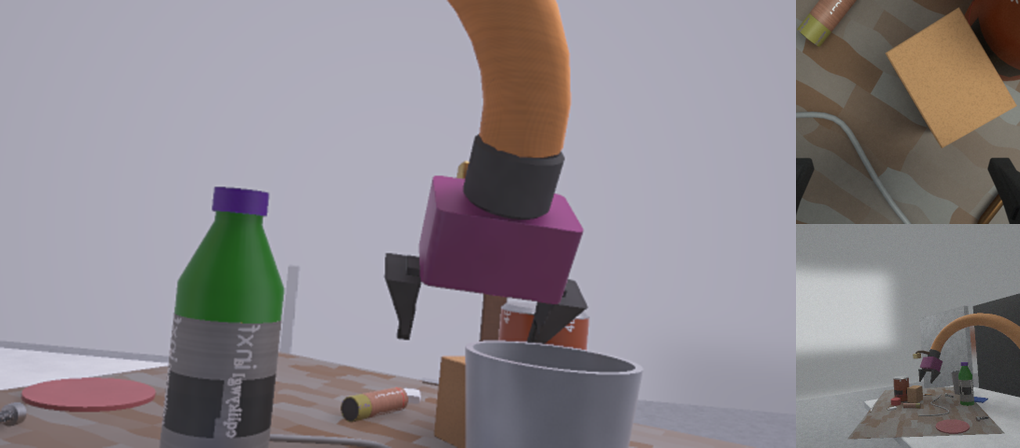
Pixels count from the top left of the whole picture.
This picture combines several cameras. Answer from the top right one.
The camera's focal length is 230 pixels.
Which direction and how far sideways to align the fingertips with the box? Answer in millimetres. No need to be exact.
right 27 mm
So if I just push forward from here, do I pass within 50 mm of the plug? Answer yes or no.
no
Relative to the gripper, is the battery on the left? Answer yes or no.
yes
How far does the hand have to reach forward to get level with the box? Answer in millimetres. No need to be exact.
35 mm
